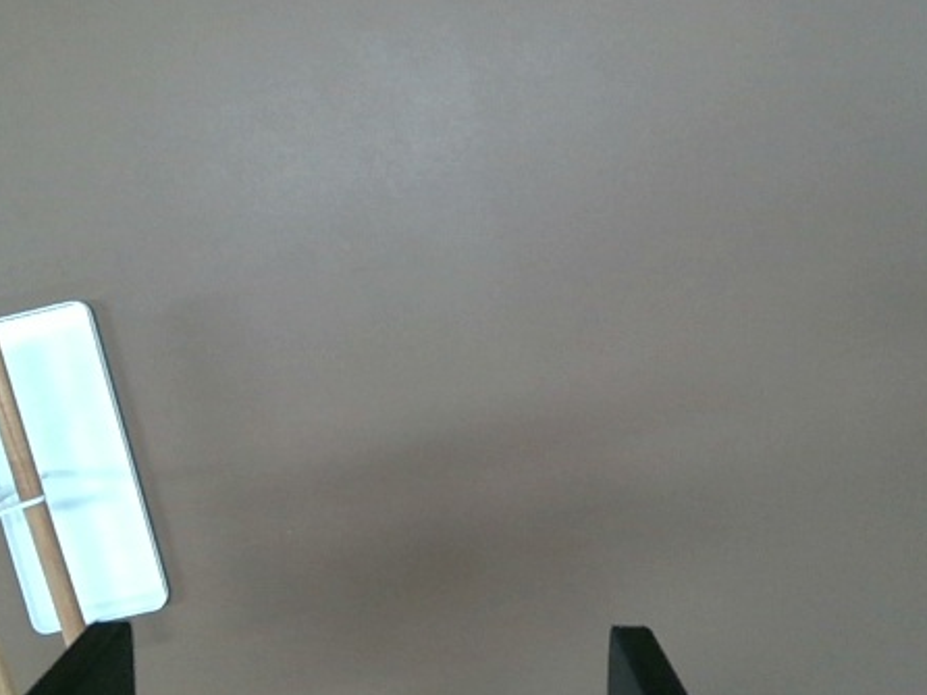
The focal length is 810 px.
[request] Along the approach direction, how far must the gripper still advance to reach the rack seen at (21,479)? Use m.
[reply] approx. 0.320 m
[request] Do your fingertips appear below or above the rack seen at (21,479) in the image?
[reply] below
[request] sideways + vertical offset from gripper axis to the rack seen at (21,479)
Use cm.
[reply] 23.7 cm left and 5.2 cm down
